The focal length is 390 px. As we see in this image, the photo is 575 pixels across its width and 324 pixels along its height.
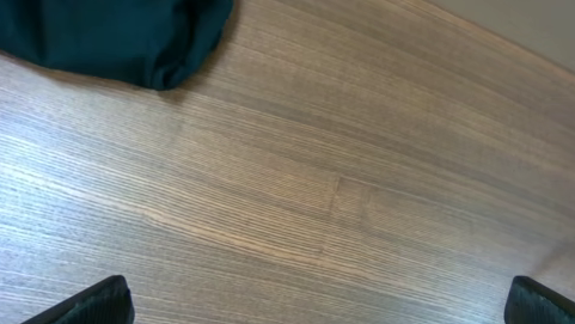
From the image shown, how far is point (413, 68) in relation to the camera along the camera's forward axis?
1.533 feet

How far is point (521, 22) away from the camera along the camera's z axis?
48.9 cm

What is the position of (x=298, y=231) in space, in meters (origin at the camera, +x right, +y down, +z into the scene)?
(0.011, 0.067, 0.375)

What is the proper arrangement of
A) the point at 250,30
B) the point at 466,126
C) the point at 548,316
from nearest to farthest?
the point at 548,316
the point at 250,30
the point at 466,126

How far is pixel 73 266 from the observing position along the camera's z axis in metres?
0.324

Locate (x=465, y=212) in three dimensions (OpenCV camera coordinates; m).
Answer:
(0.204, 0.057, 0.427)

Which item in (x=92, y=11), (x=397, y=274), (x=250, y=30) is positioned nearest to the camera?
(x=92, y=11)

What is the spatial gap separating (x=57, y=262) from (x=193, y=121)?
16.1cm

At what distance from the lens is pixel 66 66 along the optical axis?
0.348 m

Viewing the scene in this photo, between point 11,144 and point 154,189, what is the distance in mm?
119

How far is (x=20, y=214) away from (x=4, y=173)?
0.120 ft

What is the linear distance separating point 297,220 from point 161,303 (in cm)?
13.6

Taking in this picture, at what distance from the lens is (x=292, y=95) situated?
41.6cm

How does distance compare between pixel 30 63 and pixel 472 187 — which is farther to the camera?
pixel 472 187

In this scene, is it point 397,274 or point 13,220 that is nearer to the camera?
point 13,220

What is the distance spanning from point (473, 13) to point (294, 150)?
325mm

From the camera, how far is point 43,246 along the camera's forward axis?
1.062 feet

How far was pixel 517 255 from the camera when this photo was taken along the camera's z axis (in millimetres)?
427

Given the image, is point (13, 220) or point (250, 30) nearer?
point (13, 220)

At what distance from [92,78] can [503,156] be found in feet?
1.524

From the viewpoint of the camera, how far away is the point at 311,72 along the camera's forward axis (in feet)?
1.411

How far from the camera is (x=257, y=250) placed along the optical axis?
1.186 feet

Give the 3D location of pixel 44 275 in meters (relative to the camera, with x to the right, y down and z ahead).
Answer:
(-0.188, 0.088, 0.318)
